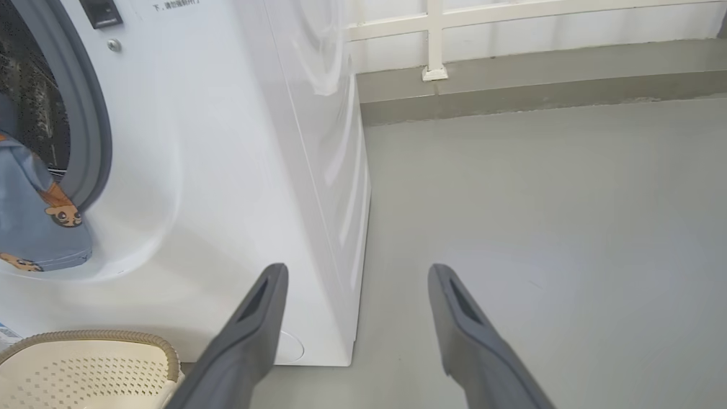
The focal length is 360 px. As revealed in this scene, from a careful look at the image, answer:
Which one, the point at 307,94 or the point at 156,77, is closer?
the point at 156,77

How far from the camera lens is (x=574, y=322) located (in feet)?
1.560

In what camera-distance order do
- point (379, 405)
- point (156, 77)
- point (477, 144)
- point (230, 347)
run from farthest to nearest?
point (477, 144)
point (379, 405)
point (156, 77)
point (230, 347)

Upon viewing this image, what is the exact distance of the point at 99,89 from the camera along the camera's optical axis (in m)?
0.252

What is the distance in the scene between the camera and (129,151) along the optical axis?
28.5 centimetres

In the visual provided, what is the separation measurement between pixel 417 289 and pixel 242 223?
34.3 centimetres

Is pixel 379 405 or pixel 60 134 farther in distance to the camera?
pixel 379 405

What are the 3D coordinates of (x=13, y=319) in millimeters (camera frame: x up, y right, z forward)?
(-161, -493, 453)

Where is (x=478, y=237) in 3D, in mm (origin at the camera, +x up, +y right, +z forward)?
(-58, 200, 627)

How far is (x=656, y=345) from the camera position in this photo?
1.416ft

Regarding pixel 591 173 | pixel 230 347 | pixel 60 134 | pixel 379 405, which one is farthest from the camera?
pixel 591 173

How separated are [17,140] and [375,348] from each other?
464 mm

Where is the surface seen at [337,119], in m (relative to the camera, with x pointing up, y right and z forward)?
(0.104, -0.032, 0.443)

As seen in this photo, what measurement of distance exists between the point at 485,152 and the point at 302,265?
24.84 inches

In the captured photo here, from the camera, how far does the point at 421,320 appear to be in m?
0.516

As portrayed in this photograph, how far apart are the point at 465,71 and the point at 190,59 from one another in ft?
3.197

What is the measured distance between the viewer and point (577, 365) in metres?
0.431

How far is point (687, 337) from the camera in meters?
0.434

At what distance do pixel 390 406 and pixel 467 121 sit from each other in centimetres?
74.7

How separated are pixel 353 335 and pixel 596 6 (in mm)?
973

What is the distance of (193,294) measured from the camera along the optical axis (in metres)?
0.374

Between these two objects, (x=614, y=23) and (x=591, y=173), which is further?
(x=614, y=23)

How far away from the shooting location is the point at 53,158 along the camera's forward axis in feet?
1.027
